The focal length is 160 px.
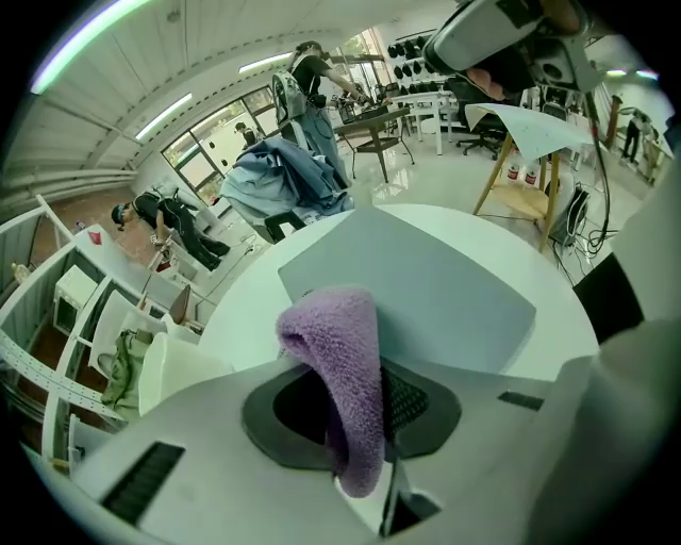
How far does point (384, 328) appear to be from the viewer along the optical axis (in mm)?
114

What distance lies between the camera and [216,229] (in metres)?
3.122

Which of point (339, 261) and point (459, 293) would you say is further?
point (339, 261)

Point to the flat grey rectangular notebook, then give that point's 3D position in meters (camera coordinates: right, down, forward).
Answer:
(447, 287), at (0.080, 0.013, 0.113)

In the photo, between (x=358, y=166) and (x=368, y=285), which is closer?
(x=368, y=285)

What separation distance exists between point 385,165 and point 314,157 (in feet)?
5.111

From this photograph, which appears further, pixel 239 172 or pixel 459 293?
pixel 239 172

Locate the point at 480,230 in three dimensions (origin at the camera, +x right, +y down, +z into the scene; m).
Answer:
(0.146, -0.045, 0.140)

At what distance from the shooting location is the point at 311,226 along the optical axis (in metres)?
0.257

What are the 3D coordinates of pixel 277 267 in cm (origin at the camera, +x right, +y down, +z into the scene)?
(-10.0, -0.6, 22.8)

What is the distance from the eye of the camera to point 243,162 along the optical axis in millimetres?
541

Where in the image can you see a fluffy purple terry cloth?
(343, 361)

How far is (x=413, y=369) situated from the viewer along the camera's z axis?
0.075m

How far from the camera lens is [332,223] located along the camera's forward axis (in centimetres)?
24.0

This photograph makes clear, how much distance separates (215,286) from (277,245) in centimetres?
197.7

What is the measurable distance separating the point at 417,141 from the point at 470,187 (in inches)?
67.65

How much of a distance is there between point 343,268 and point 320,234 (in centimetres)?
9.5

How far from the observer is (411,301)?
0.387 ft

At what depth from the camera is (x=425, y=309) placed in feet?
0.364
